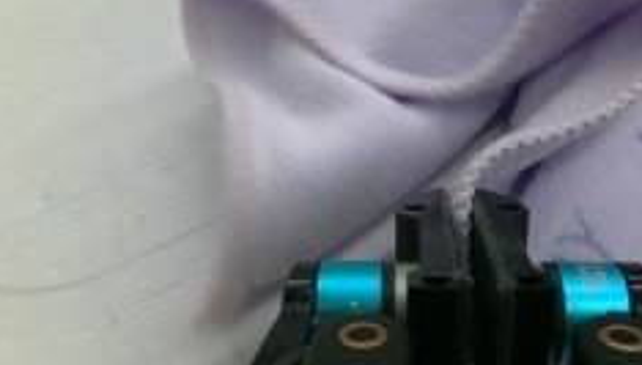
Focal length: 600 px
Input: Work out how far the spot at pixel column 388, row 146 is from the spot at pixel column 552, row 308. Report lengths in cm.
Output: About 5.8 centimeters
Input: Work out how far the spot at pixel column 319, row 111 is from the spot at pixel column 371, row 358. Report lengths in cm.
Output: About 7.3 centimeters
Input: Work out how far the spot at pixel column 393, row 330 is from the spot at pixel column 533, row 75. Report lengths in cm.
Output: About 9.0 centimeters
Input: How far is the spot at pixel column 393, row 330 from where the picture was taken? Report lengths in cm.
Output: About 7.2 centimeters
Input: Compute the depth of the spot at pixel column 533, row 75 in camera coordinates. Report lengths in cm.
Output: About 13.8 centimeters
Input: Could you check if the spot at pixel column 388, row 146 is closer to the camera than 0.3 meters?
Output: Yes
